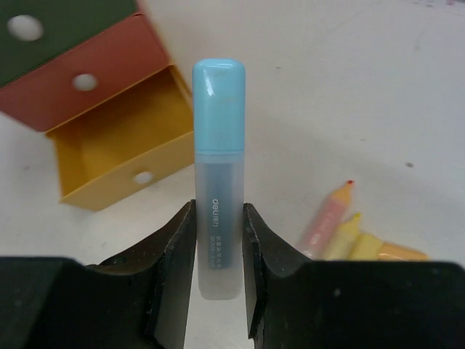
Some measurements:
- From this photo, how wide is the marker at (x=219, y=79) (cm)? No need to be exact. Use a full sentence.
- From the image, the width of the marker at (x=219, y=79) is estimated at 2 centimeters.
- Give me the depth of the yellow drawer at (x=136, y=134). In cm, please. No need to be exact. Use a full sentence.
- The yellow drawer at (x=136, y=134) has a depth from the camera of 41 centimeters.
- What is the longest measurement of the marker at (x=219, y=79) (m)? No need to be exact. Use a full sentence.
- Judging from the image, the marker at (x=219, y=79) is about 0.12 meters long.
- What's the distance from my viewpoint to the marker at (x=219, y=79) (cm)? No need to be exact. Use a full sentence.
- The estimated depth of the marker at (x=219, y=79) from the camera is 12 centimeters.
